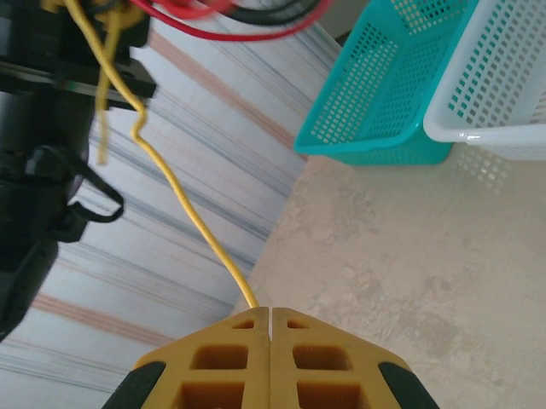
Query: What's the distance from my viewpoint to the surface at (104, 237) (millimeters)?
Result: 631 millimeters
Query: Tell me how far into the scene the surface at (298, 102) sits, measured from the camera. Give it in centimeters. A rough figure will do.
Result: 81 centimeters
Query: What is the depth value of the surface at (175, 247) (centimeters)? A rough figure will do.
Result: 70 centimeters
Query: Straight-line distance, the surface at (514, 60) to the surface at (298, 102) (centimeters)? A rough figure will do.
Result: 49 centimeters
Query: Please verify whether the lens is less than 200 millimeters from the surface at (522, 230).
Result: No
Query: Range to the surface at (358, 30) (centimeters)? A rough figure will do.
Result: 63 centimeters
